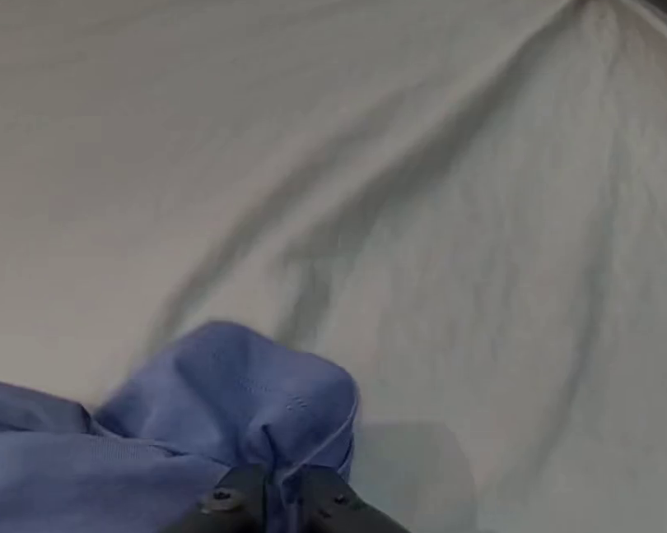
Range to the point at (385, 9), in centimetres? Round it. 40 centimetres.
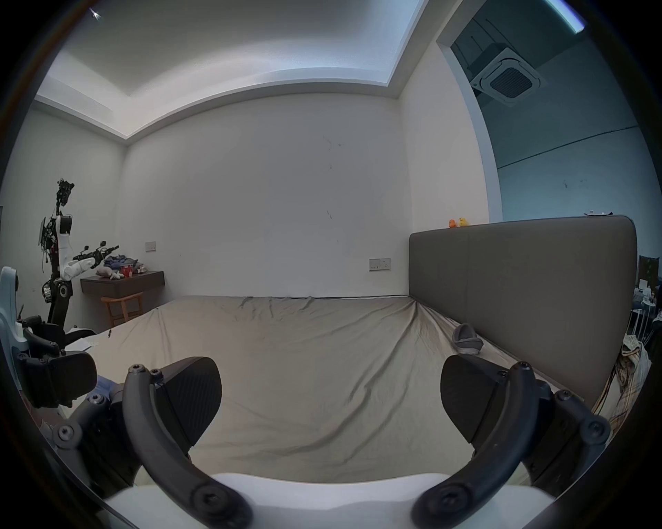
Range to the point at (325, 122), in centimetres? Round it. 138 centimetres.
